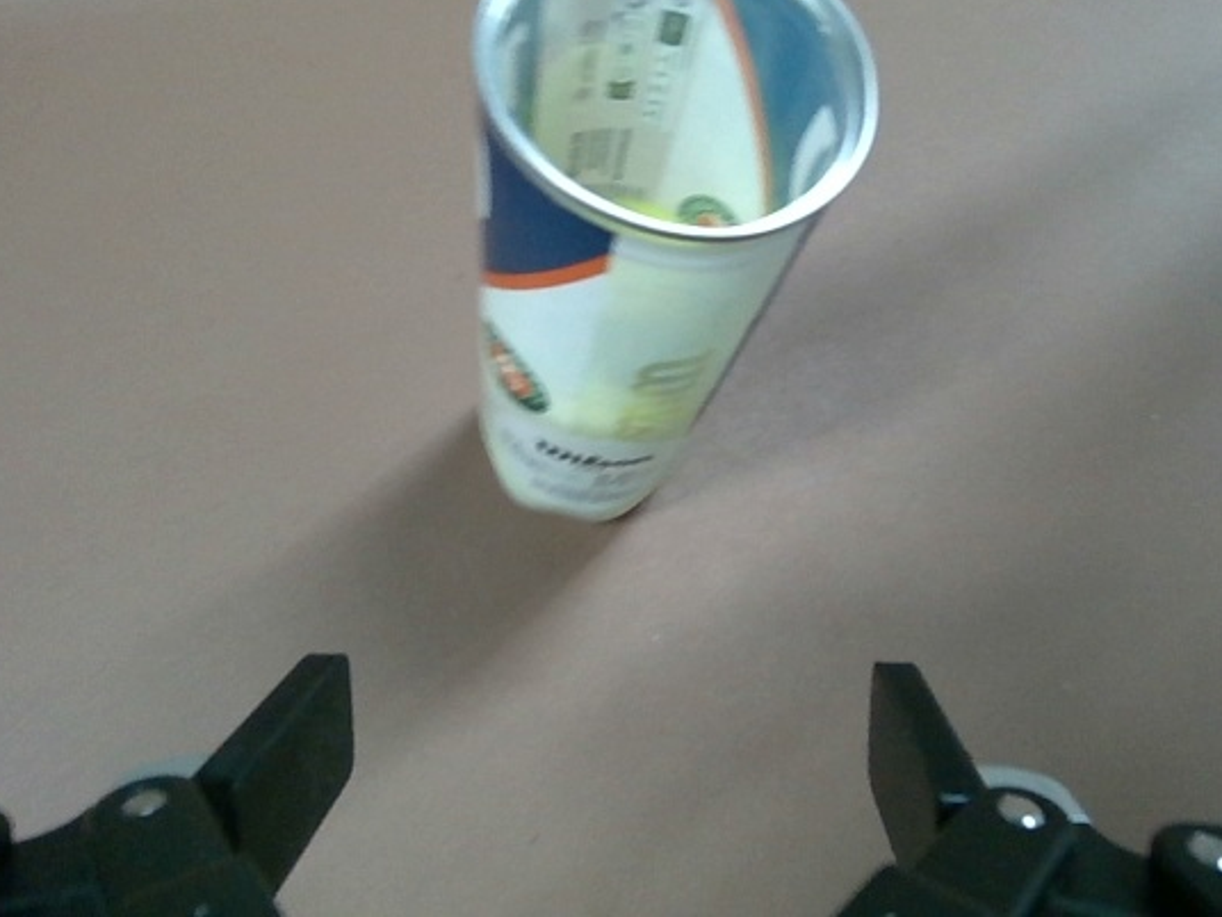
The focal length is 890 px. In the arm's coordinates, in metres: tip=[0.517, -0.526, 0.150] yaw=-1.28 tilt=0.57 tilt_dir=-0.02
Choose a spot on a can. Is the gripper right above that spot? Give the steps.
Can: at (678, 90)
Going straight down, the gripper lands at: (556, 758)
Offset right in the image ≈ 0.017 m
Offset up in the image ≈ 0.159 m
Image right, in the arm's axes = (cos(yaw), sin(yaw)) = (cos(-1.28), sin(-1.28)) = (0.287, -0.958)
Image up, in the arm's axes = (-sin(yaw), cos(yaw)) = (0.958, 0.287)
Move = offset right × image right + offset up × image up = 0.017 × (0.287, -0.958) + 0.159 × (0.958, 0.287) = (0.157, 0.029) m
Target = tip + move = (0.517, -0.526) + (0.157, 0.029) = (0.674, -0.497) m
Distance to move = √(0.157² + 0.029²) = 0.160 m
Lined up (within 0.02 m)? 0.160 ≥ 0.02, so no
